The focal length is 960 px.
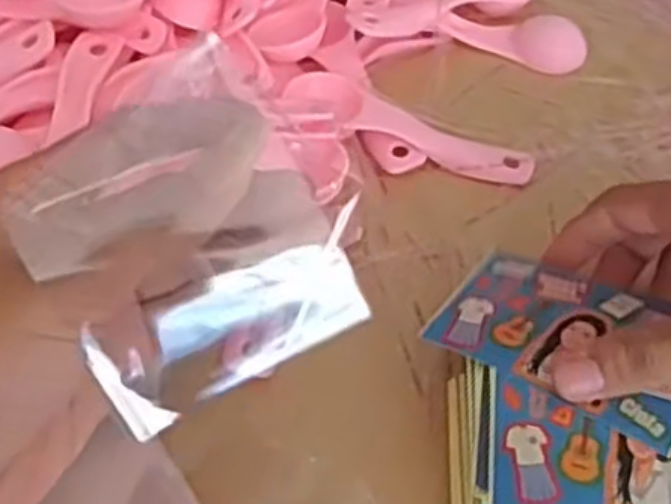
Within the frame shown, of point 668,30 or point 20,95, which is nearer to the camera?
point 20,95

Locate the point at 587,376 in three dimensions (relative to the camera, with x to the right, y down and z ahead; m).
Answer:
(0.080, 0.040, 0.303)

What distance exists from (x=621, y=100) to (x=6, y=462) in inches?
12.34

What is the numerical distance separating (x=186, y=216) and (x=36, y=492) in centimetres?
8.8

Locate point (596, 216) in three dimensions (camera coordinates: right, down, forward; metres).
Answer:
(0.094, -0.013, 0.343)

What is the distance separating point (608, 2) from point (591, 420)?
261mm

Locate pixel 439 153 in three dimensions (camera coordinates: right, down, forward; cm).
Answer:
(4.5, -4.3, 41.7)

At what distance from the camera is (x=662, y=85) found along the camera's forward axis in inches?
17.43

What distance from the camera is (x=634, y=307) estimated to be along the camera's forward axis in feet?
1.096

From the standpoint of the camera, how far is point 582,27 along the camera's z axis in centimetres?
47.3

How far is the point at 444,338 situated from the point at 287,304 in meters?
0.088

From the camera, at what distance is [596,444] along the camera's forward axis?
300 millimetres

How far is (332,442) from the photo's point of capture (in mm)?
341

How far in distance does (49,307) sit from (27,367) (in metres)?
0.016

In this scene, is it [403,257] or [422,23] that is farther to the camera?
[422,23]

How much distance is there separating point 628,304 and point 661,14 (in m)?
0.202

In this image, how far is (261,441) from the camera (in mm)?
338

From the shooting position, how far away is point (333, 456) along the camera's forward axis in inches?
13.30

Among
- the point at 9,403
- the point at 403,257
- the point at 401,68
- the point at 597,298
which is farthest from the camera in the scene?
the point at 401,68

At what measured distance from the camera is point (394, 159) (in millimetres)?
417

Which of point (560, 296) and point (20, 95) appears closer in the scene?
point (560, 296)

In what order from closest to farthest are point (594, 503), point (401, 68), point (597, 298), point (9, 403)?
1. point (9, 403)
2. point (594, 503)
3. point (597, 298)
4. point (401, 68)

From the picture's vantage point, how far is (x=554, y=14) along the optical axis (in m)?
0.479
